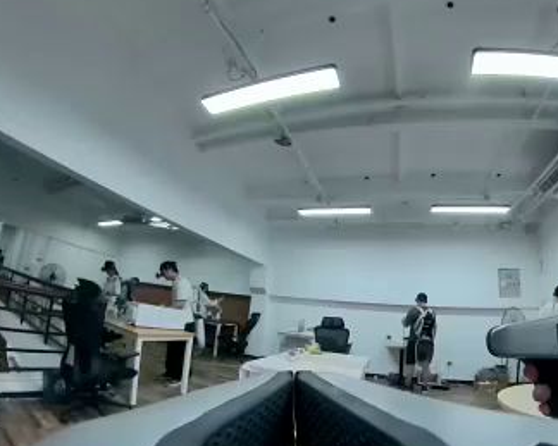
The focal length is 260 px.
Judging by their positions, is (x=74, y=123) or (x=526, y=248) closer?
(x=74, y=123)

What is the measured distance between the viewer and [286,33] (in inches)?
91.65

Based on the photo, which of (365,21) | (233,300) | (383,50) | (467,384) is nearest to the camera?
(365,21)

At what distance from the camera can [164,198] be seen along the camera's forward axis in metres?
3.37

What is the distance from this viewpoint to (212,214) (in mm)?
4348

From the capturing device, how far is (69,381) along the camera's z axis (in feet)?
4.86

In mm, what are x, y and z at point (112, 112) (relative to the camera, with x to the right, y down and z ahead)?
(-1863, -1266, 2584)

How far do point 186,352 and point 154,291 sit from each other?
11.602 feet

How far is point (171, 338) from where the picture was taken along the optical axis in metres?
2.65

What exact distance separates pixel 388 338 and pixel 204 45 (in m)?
5.61

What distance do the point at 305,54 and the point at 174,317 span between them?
335.1cm

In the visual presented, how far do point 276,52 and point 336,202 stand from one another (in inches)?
114.41

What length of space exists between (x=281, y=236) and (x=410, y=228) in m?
2.96

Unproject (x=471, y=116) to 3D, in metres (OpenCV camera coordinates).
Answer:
(2.185, -1.281, 2.488)

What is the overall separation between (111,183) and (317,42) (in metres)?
2.64

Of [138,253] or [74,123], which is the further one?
[138,253]

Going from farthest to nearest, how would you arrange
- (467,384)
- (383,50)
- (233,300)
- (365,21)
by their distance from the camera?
1. (233,300)
2. (467,384)
3. (383,50)
4. (365,21)

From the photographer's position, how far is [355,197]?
4.68m

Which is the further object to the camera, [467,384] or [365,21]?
[467,384]

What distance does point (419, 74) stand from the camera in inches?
96.92

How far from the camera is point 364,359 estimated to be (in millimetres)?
2447

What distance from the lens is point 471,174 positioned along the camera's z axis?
3.85 meters

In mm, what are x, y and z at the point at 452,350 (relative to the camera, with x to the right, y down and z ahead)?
(3383, 2447, 4108)
